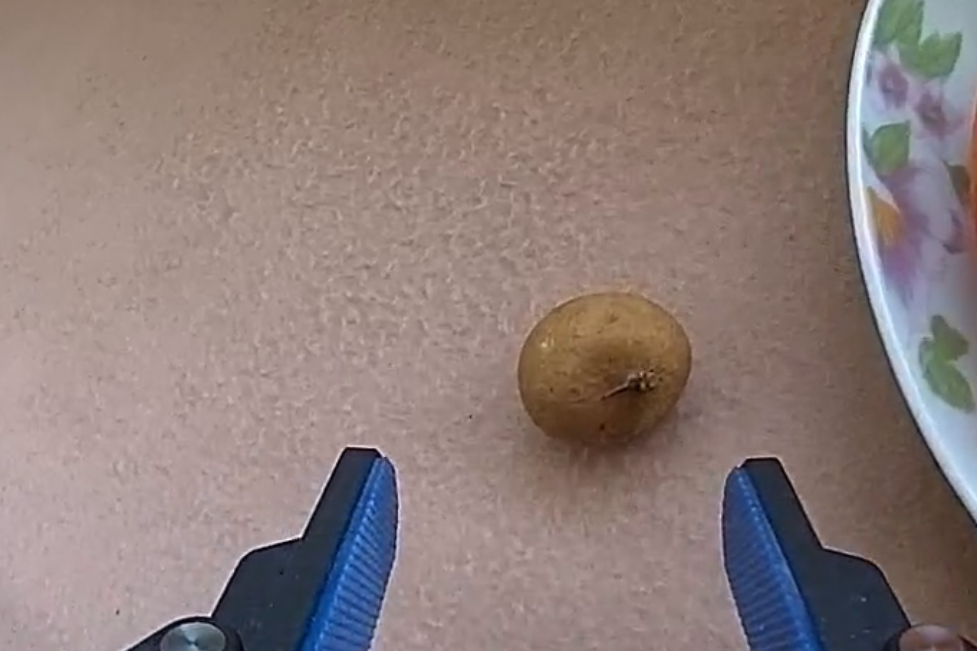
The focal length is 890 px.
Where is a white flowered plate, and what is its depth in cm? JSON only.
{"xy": [917, 265], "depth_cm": 11.9}
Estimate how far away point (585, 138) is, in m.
0.171
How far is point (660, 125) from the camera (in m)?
0.167
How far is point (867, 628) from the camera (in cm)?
7.8
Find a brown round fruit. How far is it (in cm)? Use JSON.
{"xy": [602, 365], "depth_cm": 13.2}
